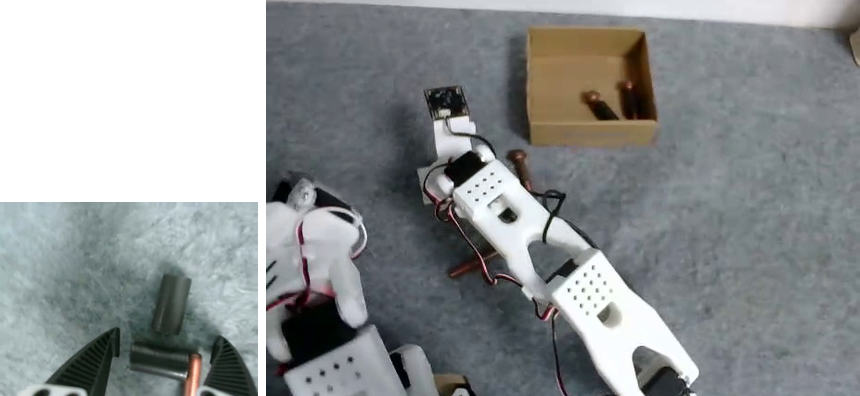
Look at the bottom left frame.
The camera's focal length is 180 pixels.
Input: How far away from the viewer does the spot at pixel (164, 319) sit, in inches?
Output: The depth is 4.2 inches.
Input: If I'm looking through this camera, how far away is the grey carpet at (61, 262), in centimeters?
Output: Approximately 13.2 centimeters.
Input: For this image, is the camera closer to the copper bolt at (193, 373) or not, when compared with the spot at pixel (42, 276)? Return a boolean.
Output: true
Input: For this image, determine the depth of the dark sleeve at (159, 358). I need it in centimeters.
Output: Its depth is about 10.7 centimeters.
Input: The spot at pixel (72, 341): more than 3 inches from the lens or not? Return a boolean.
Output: true
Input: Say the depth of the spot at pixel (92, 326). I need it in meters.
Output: 0.129 meters or so.
